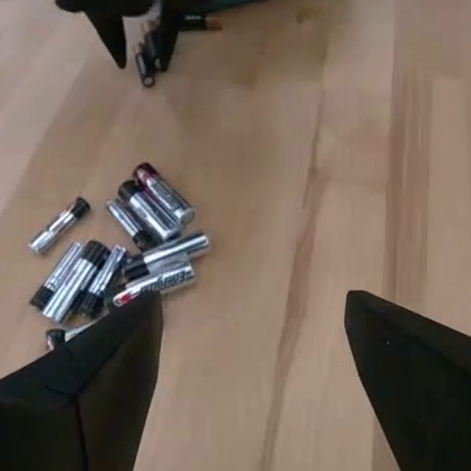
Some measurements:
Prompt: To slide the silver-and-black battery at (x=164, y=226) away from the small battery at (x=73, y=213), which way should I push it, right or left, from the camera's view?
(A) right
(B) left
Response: A

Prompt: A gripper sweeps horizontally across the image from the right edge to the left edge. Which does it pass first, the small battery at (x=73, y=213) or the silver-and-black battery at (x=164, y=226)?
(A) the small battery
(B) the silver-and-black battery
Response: B

